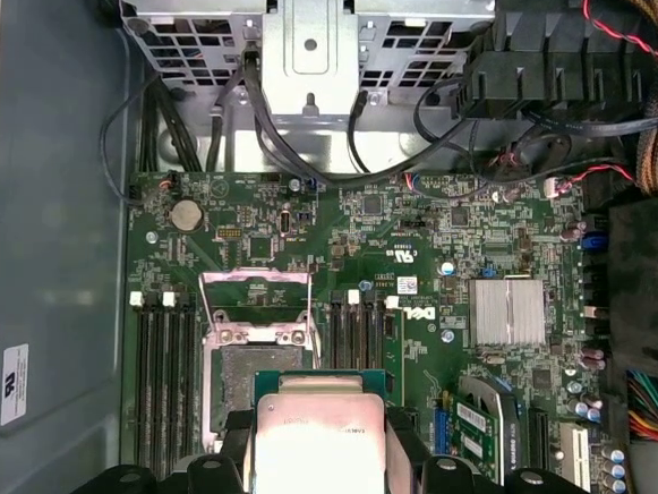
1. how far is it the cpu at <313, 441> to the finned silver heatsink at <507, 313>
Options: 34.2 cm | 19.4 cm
19.4 cm
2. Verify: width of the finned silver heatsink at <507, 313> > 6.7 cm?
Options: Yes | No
No
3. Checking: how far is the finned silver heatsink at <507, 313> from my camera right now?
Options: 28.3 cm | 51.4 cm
28.3 cm
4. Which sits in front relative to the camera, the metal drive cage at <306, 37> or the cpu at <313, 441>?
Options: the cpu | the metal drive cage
the cpu
